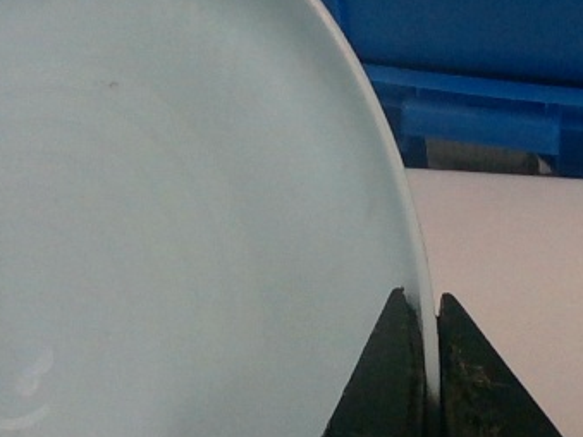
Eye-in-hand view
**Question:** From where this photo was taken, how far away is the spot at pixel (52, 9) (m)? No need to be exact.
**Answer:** Looks like 0.14 m.

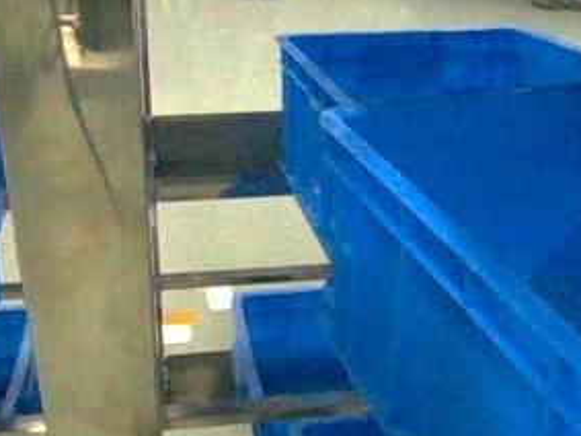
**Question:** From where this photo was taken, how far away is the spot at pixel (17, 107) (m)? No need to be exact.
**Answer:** Looks like 0.21 m.

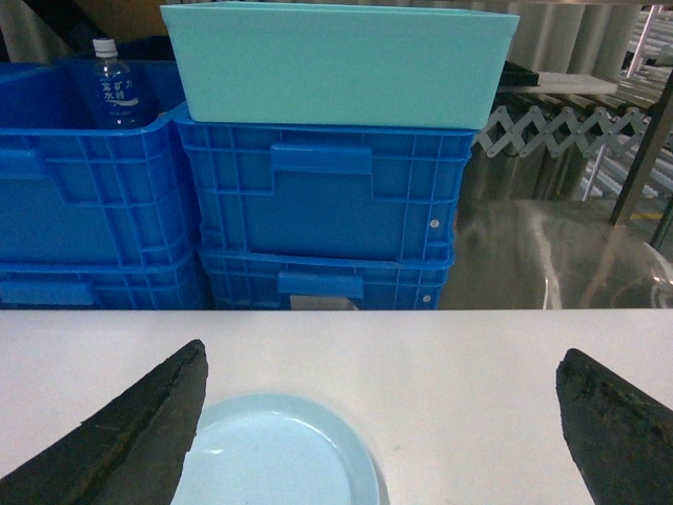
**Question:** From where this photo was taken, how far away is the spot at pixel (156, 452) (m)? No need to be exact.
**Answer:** Looks like 0.08 m.

